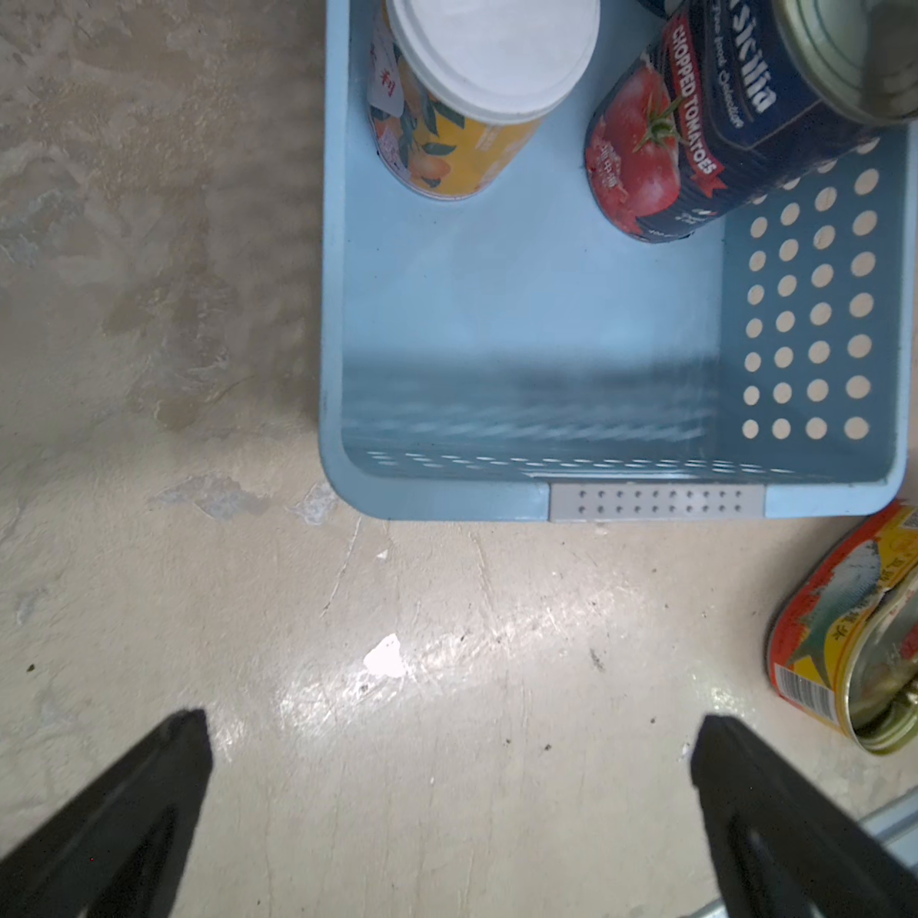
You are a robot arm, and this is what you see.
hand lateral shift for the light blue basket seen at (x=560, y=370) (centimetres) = right 4
